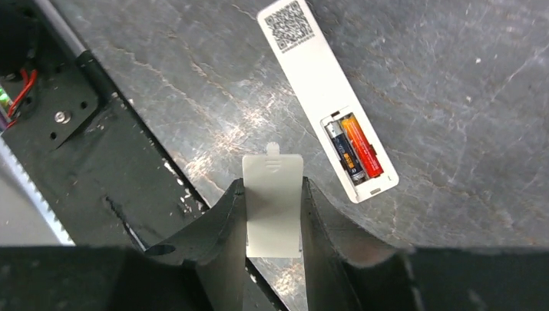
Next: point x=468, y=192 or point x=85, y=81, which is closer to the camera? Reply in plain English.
Point x=468, y=192 is nearer the lens.
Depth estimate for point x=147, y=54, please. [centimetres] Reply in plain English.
Point x=147, y=54 sits about 27.2 centimeters away.
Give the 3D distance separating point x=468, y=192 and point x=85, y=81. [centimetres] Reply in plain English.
Somewhere around 30.8 centimeters.
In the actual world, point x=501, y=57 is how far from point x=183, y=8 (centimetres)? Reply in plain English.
Somewhere around 23.6 centimeters.
